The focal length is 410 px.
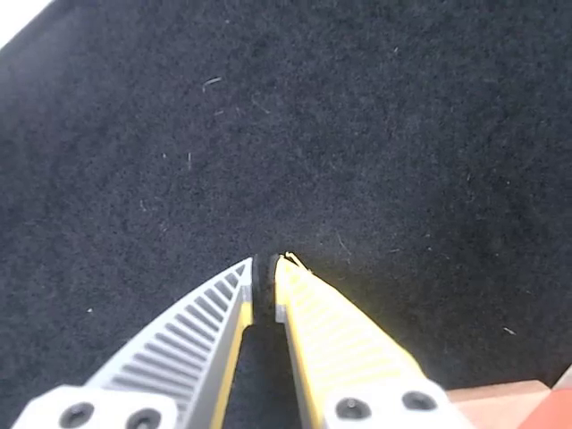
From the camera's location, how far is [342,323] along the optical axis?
10.0cm

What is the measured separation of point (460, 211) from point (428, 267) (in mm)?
22

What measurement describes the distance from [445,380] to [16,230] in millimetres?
151

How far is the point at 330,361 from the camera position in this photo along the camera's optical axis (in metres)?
0.09

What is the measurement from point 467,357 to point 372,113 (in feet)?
0.29

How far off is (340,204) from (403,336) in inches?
2.00

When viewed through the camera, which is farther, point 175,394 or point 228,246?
point 228,246

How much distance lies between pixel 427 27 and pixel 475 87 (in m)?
0.03

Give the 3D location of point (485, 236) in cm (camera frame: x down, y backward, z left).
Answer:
(0.9, -13.9, -7.1)

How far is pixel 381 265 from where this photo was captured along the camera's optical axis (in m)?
0.14

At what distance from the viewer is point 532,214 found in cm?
14.0

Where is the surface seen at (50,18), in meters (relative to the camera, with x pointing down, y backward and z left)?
(-0.059, -0.125, 0.069)

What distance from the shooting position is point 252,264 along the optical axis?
0.13 meters

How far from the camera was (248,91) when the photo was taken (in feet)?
0.43

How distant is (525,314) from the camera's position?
14.2cm

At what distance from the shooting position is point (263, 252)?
13.4 cm

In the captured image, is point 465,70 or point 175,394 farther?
point 465,70

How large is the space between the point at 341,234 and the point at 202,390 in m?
0.07

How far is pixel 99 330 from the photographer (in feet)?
0.44

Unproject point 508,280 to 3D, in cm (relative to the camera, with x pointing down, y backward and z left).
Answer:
(2.4, -14.1, -8.0)
